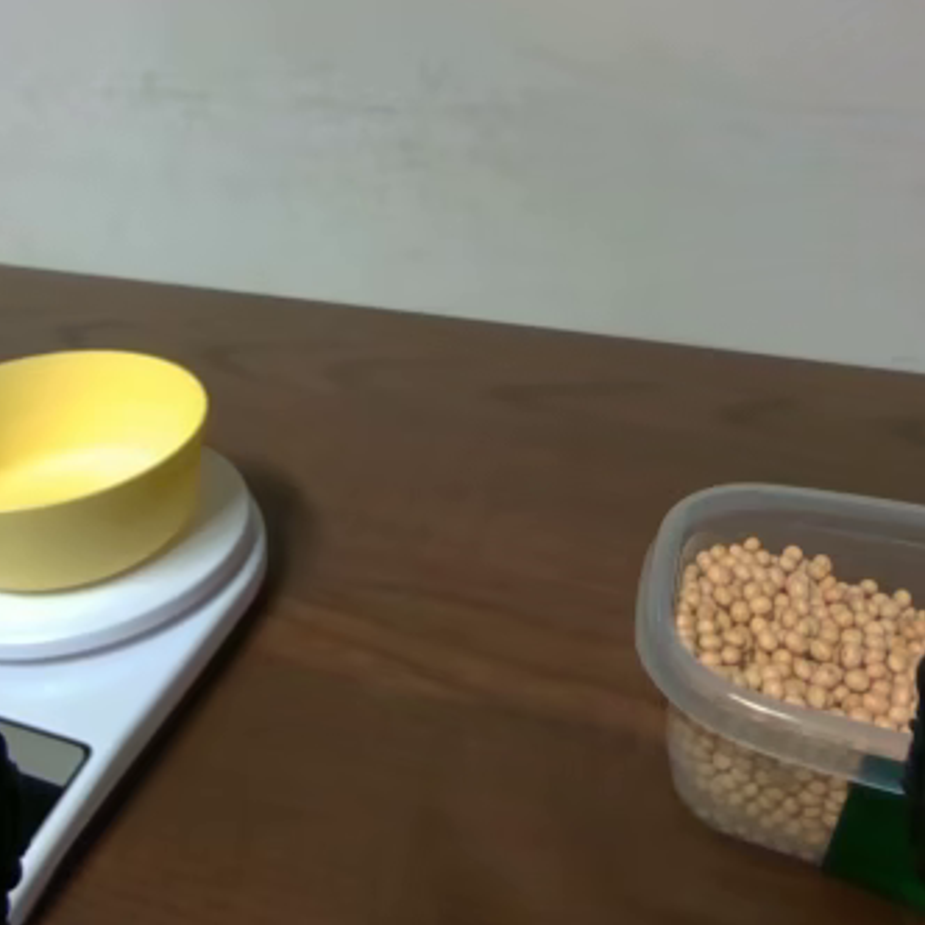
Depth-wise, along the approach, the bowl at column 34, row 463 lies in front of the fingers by 0.27 m.
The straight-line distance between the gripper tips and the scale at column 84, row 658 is 0.26 m.
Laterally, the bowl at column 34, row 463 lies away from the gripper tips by 0.17 m left.
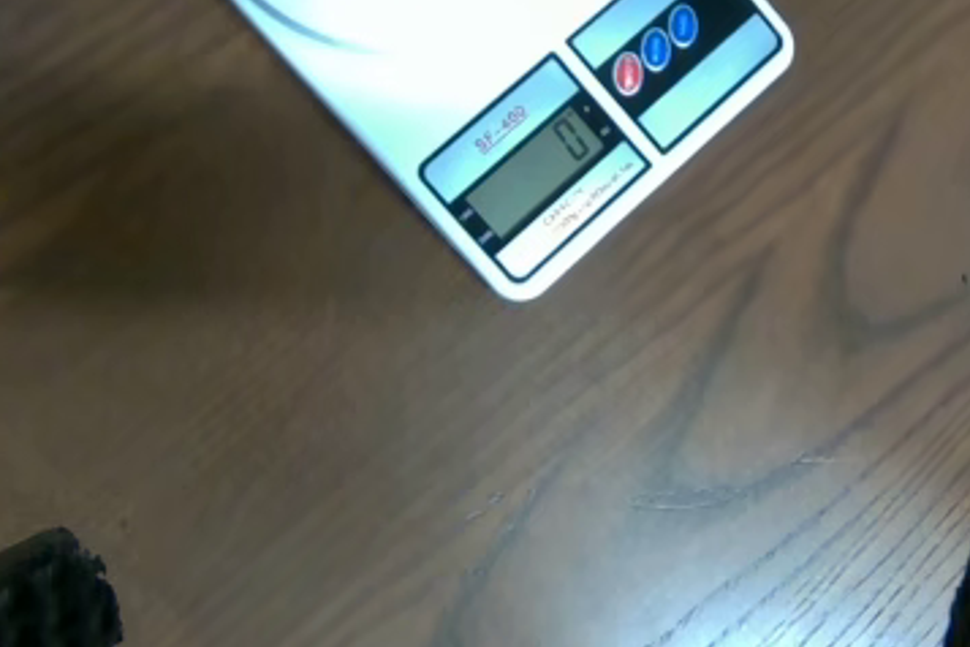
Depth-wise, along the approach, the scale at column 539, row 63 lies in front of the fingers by 0.25 m.
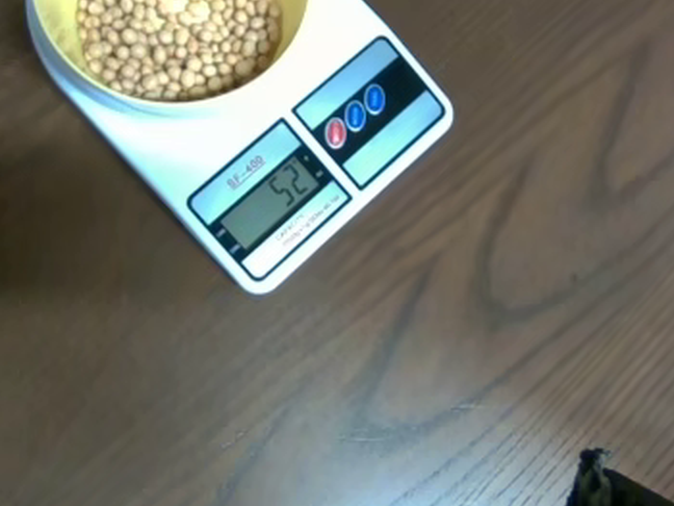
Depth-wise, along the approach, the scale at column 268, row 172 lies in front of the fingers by 0.24 m.
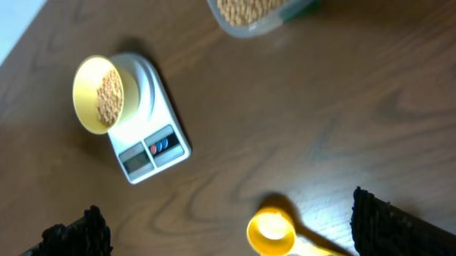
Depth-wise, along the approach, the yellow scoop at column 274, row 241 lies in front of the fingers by 0.18 m.
